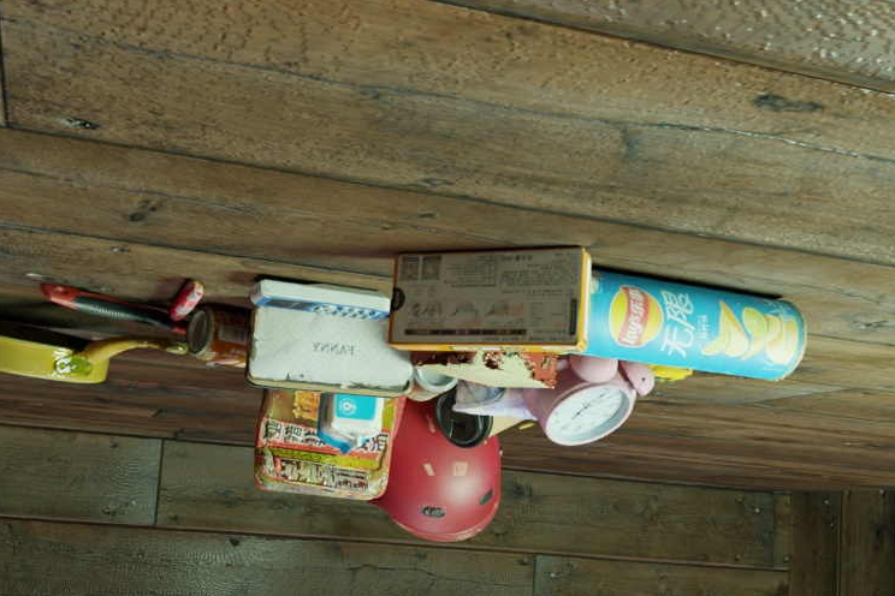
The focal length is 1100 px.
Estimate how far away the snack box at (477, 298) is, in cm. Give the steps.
Edges: (390, 300), (589, 302)
Actual size parallel to the image plane ≈ 15.2 cm
Size in pixels = sqrt((589 - 390)^2 + (302 - 300)^2) = 199 px
Depth = focal length * actual size / size in pixels = 1100 * 15.2 / 199 = 84.0 cm
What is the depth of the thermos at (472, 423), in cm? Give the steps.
Edges: (434, 412), (525, 412)
Actual size parallel to the image plane ≈ 11.9 cm
Size in pixels = 525 - 434 = 91 px
Depth = focal length * actual size / size in pixels = 1100 * 11.9 / 91 = 143.8 cm
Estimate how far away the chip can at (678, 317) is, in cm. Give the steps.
Edges: (588, 310), (805, 346)
Actual size parallel to the image plane ≈ 17.8 cm
Size in pixels = sqrt((805 - 588)^2 + (346 - 310)^2) = 220 px
Depth = focal length * actual size / size in pixels = 1100 * 17.8 / 220 = 89.0 cm
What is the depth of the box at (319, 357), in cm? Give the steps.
Edges: (248, 346), (411, 363)
Actual size parallel to the image plane ≈ 16.5 cm
Size in pixels = sqrt((411 - 248)^2 + (363 - 346)^2) = 164 px
Depth = focal length * actual size / size in pixels = 1100 * 16.5 / 164 = 110.7 cm
